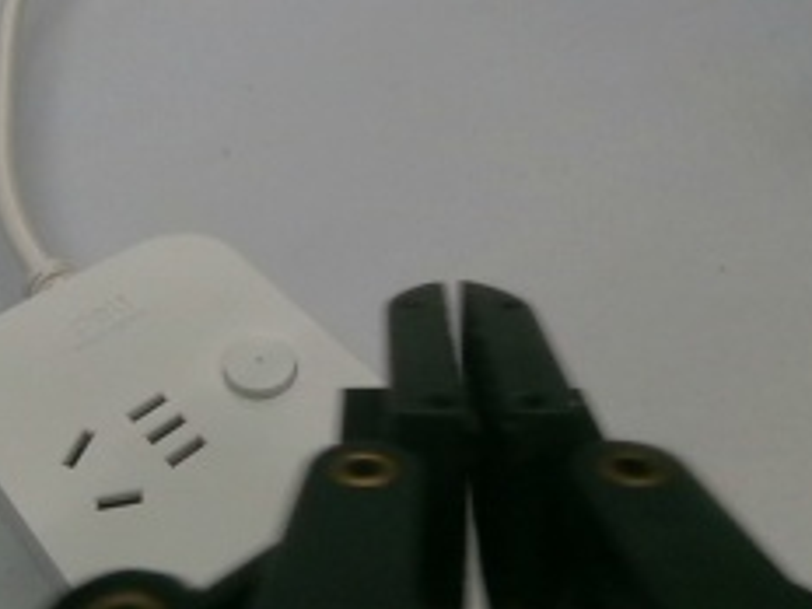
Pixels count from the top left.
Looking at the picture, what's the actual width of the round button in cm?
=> 1.4
